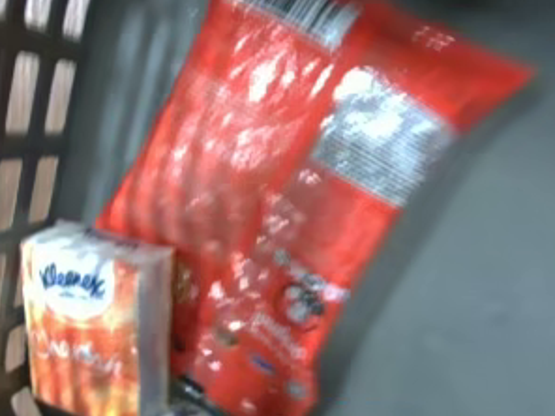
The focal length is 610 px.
Distance of the spot at [180, 102] from the lens? Give it in centimetres. -> 20.8 centimeters
Distance of the spot at [411, 255] from the lens? Give it in centimetres. -> 23.8 centimeters
Distance of the spot at [548, 235] from the lens? Give it in centimetres. -> 23.2 centimeters
Distance of the spot at [312, 237] from the lens? Give it in centimetres. -> 20.4 centimeters
Distance of the spot at [75, 205] from the lens? Give it in centimetres. -> 24.0 centimeters
Distance of the spot at [17, 158] from the lens? Give it in centimetres. -> 20.1 centimeters
Range to the spot at [524, 177]? Give it in centimetres. -> 22.9 centimeters
